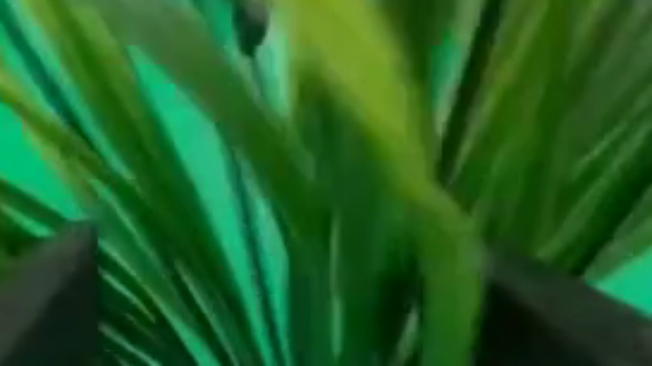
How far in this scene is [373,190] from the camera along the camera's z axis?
0.099 meters

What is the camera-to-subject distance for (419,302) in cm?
10.8

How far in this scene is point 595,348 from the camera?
0.244ft

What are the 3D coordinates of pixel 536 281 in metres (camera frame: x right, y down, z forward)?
(0.021, 0.010, 0.088)

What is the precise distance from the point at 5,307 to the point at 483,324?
0.051m

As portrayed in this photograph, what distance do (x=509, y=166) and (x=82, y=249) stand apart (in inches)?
2.43

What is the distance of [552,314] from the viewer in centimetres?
8.0

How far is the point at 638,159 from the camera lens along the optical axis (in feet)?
0.392

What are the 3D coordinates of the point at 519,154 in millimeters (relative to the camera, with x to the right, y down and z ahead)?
(26, -4, 117)

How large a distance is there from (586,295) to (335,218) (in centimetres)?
3.0

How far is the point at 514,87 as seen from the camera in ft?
0.376

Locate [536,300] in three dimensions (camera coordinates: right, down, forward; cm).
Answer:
(2.0, 1.1, 8.3)

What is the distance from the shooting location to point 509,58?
0.114m

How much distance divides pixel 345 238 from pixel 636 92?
48 millimetres

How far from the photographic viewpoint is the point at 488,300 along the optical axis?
0.296ft

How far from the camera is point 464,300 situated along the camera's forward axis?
0.305 ft
